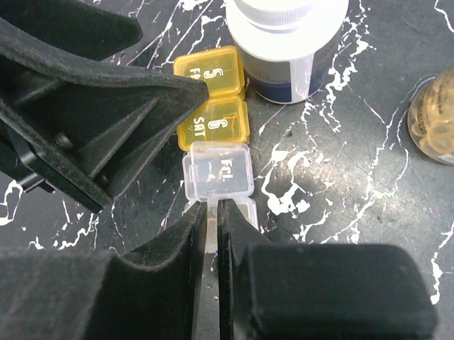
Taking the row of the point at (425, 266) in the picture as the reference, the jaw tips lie above it.
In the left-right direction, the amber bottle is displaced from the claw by 103 mm right.
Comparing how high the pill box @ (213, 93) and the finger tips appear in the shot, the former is higher.
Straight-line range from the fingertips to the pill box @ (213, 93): 63 mm.
